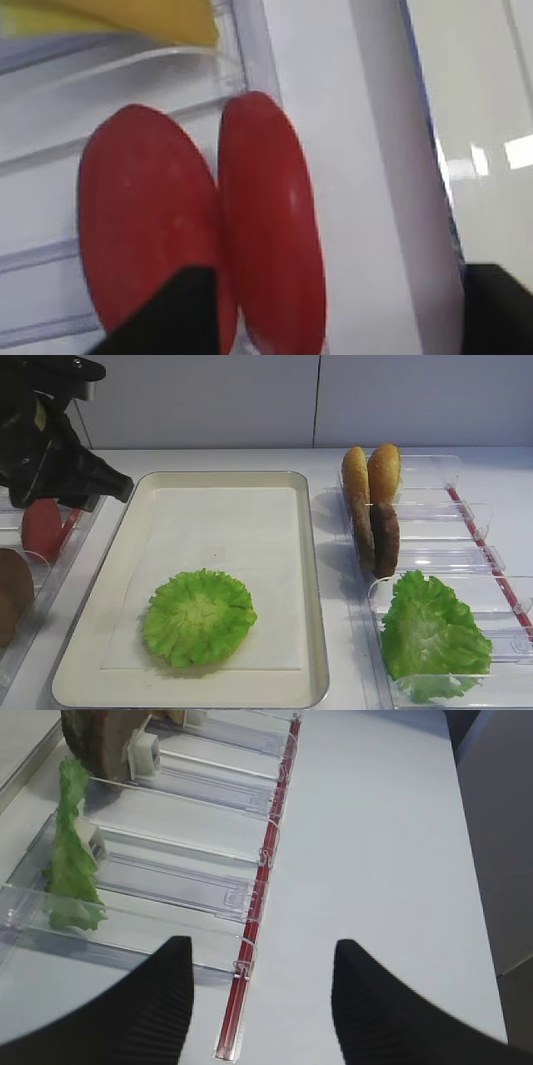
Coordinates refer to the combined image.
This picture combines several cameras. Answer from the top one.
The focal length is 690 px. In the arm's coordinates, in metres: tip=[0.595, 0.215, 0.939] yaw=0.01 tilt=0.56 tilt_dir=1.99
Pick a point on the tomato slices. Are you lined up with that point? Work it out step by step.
Tomato slices: pixel (266, 226)
Going straight down, the gripper lands at: (420, 281)
Error right in the image ≈ -0.033 m
Error up in the image ≈ 0.017 m
Image right, in the arm's axes = (cos(yaw), sin(yaw)) = (cos(0.01), sin(0.01)) = (1.000, 0.010)
Image up, in the arm's axes = (-sin(yaw), cos(yaw)) = (-0.010, 1.000)
Move = error right × image right + error up × image up = -0.033 × (1.000, 0.010) + 0.017 × (-0.010, 1.000) = (-0.033, 0.017) m
New position = tip + move = (0.595, 0.215) + (-0.033, 0.017) = (0.562, 0.232) m
Length of the move = √((-0.033)² + 0.017²) = 0.037 m
Lined up (within 0.02 m)? 0.037 ≥ 0.02, so no
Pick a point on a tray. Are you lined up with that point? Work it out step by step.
Tray: pixel (482, 59)
Going straight down, the gripper lands at: (420, 281)
Error right in the image ≈ 0.023 m
Error up in the image ≈ 0.074 m
Image right, in the arm's axes = (cos(yaw), sin(yaw)) = (cos(0.01), sin(0.01)) = (1.000, 0.010)
Image up, in the arm's axes = (-sin(yaw), cos(yaw)) = (-0.010, 1.000)
Move = error right × image right + error up × image up = 0.023 × (1.000, 0.010) + 0.074 × (-0.010, 1.000) = (0.022, 0.074) m
New position = tip + move = (0.595, 0.215) + (0.022, 0.074) = (0.617, 0.289) m
Length of the move = √(0.022² + 0.074²) = 0.077 m
Lined up (within 0.02 m)? 0.077 ≥ 0.02, so no
